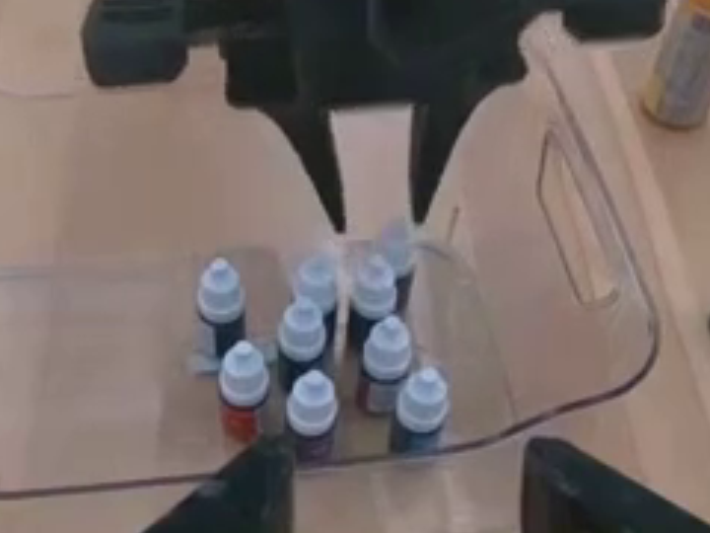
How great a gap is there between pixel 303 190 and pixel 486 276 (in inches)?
3.80

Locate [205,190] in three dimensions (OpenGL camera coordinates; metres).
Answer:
(-0.071, 0.035, -0.458)

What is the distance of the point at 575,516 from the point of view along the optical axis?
0.09 meters

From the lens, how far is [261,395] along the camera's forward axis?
1.130 feet

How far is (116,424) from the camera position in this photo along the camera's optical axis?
14.54 inches

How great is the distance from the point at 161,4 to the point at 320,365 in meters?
0.14

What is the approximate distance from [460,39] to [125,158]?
0.24m

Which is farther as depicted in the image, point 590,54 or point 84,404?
point 590,54

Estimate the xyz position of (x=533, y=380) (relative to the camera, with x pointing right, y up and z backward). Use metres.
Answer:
(0.074, -0.048, -0.400)

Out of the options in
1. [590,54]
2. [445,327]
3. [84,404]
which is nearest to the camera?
[84,404]

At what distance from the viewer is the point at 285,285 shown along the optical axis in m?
0.42

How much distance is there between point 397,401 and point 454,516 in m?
0.05

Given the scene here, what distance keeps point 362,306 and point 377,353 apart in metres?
0.03

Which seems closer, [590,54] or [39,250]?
[39,250]

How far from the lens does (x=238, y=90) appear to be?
0.32m

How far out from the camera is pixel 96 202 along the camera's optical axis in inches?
17.63

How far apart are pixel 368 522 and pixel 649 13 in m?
0.20

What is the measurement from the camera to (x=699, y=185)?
48.7 centimetres

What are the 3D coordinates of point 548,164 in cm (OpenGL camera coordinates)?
(9.5, 5.0, -48.8)

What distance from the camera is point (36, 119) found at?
48.2 centimetres

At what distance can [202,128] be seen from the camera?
0.49 meters

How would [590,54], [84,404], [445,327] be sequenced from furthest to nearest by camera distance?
[590,54]
[445,327]
[84,404]
